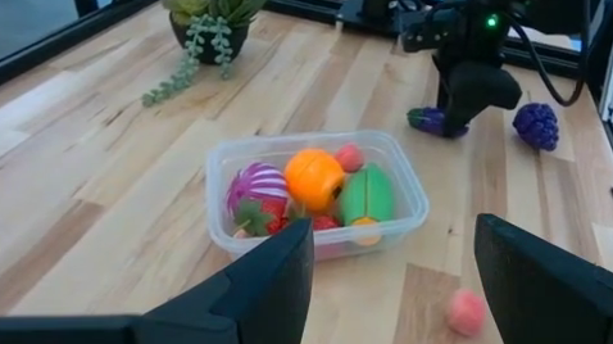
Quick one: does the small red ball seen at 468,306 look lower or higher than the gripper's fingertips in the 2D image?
lower
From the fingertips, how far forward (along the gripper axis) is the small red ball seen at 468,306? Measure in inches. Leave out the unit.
6.1
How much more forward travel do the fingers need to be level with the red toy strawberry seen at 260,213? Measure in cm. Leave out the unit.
18.4
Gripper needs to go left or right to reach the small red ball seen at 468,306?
right
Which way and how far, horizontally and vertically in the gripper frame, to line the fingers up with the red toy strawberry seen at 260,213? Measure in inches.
3.2 left, then 3.4 down
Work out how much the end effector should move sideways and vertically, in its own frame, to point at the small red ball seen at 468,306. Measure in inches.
2.9 right, then 5.9 down
